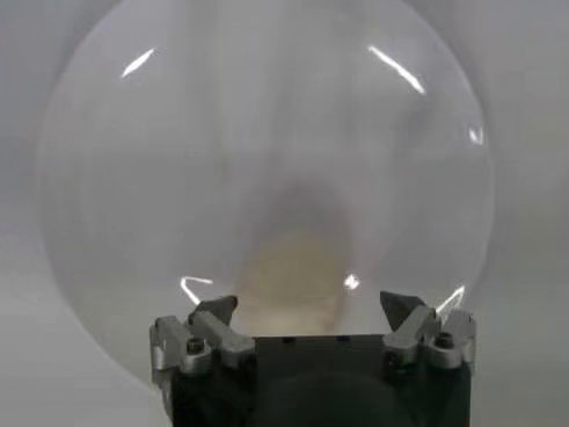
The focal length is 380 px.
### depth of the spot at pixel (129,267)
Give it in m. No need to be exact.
0.28 metres

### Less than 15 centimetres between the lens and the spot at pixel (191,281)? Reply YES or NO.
NO

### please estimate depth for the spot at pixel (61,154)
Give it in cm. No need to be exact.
26 centimetres

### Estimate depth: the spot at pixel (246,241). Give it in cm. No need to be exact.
29 centimetres

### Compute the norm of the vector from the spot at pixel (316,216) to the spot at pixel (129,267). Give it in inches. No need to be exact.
6 inches

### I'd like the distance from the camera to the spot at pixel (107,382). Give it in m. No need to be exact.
0.29 metres

